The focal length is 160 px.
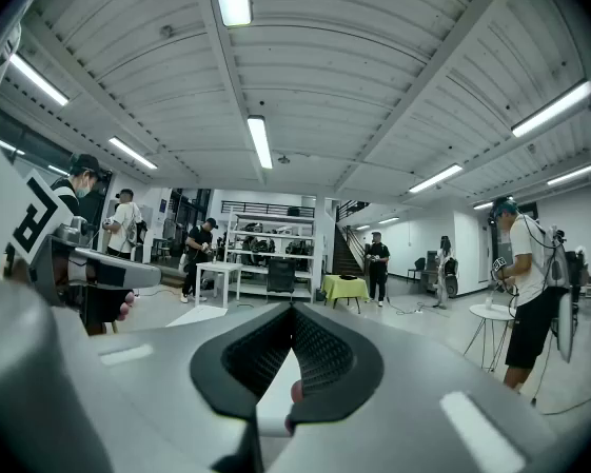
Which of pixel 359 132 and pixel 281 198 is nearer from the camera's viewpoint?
pixel 359 132

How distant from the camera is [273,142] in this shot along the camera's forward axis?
7.998 feet

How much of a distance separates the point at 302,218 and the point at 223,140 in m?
2.204

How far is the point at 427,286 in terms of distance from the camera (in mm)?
3929

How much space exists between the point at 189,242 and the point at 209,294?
1.225 metres

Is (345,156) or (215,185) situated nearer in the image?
(345,156)

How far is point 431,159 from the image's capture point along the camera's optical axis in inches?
87.92

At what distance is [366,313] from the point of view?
9.127 feet

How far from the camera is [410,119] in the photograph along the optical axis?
153.4 cm

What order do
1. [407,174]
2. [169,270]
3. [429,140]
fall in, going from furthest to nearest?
[169,270] > [407,174] > [429,140]

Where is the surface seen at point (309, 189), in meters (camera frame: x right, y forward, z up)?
(0.365, 4.087, 1.260)

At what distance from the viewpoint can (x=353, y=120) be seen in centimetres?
179.5

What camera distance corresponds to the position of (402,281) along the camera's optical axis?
15.817ft

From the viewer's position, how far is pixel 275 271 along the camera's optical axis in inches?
106.64

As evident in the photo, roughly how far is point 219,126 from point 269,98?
0.993 m

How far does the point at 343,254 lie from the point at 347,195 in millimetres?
1885

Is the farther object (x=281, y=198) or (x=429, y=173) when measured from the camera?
(x=281, y=198)

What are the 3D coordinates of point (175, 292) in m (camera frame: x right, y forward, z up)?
(-2.479, 2.754, -1.190)

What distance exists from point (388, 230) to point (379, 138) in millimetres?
4781

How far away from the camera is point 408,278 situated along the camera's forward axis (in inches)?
185.42

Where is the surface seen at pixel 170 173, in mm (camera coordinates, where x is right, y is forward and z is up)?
(-3476, 3507, 1709)

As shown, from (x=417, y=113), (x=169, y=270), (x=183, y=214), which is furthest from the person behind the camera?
(x=183, y=214)

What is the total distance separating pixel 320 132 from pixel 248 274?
11.822ft
